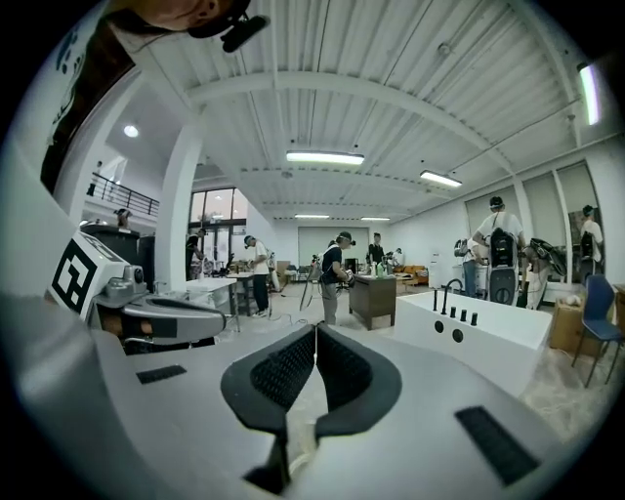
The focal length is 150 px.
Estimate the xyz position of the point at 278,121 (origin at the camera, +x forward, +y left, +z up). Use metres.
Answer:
(1.627, 0.524, 1.816)

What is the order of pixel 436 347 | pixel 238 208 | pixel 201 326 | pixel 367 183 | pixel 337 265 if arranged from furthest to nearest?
pixel 238 208
pixel 367 183
pixel 337 265
pixel 436 347
pixel 201 326

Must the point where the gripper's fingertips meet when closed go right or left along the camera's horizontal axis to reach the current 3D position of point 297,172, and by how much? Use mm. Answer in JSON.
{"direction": "left", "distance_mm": 400}

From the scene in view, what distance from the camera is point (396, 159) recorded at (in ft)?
7.909

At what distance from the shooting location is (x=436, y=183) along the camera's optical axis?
301.0 cm

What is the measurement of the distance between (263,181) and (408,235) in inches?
210.43

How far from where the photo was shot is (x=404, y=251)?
5423 mm

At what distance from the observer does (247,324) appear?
7.172 feet

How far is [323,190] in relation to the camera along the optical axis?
384.0 centimetres

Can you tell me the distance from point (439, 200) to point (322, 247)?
414.4 cm

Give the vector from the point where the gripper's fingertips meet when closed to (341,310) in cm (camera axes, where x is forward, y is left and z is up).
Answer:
(283.9, -52.0, -114.7)

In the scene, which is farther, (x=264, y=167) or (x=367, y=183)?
(x=367, y=183)

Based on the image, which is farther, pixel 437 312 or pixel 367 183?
pixel 367 183

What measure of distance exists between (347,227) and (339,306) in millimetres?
2842

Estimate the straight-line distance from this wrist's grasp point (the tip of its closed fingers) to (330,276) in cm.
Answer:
182.6

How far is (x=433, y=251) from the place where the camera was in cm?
420.8

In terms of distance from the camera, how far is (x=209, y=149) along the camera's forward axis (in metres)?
1.691

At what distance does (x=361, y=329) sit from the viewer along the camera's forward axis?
2020 mm

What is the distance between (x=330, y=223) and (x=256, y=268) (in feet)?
10.194

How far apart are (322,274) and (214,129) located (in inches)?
103.18

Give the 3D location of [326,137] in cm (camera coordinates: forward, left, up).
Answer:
(198.1, -15.7, 181.1)

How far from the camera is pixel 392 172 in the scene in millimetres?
2863

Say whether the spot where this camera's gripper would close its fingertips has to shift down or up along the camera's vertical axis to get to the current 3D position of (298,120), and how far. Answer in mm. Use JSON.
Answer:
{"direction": "up", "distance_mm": 1872}

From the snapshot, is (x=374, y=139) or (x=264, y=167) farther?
(x=264, y=167)

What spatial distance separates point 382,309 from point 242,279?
240.8cm

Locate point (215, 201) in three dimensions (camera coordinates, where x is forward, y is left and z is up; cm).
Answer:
(498.3, 396.7, 199.2)

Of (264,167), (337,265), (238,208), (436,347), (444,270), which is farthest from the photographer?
(238,208)
